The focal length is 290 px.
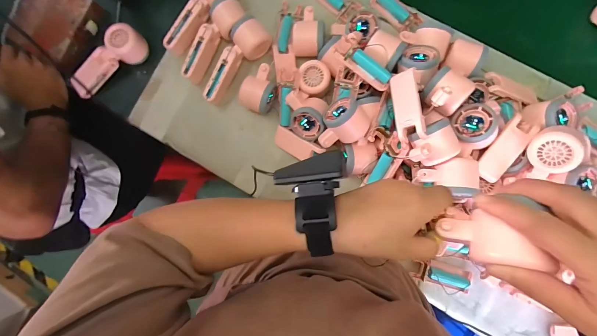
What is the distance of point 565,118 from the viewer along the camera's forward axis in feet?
1.40

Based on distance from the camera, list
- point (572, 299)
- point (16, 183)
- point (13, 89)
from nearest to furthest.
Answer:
point (572, 299)
point (16, 183)
point (13, 89)

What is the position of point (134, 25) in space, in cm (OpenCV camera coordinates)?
(-31.3, -27.2, 55.9)

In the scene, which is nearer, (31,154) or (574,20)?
(31,154)

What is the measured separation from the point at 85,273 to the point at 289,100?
0.36 meters

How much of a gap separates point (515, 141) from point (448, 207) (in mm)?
260

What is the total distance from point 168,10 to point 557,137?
0.70 metres

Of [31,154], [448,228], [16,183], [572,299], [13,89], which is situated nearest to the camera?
[572,299]

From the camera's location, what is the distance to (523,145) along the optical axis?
1.407ft

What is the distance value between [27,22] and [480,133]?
78.3 cm

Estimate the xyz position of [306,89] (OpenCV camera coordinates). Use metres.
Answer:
(0.014, -0.135, 0.503)

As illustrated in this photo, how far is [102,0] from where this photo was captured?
536 millimetres

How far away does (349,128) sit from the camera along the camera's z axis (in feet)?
1.53

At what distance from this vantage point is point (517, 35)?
1.837ft

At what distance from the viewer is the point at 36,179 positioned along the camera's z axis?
427 mm

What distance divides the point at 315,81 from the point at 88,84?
39.7 centimetres

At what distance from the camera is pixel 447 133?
41.9 centimetres

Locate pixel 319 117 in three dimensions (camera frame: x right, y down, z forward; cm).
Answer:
(3.3, -8.0, 46.3)

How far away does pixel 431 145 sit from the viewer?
41.6 centimetres

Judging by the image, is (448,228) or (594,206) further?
(448,228)

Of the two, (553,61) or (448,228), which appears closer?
(448,228)

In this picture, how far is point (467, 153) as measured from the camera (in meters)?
0.44

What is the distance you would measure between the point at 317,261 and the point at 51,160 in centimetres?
45.2
